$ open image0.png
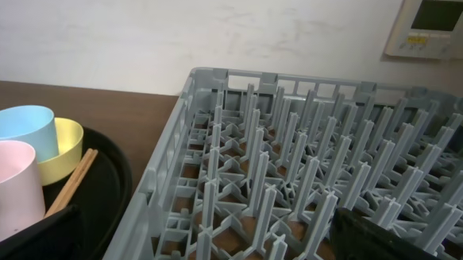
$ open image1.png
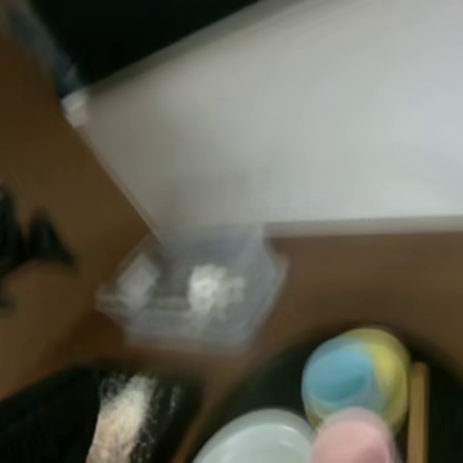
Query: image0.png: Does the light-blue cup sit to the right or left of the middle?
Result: left
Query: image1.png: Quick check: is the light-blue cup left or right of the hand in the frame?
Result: right
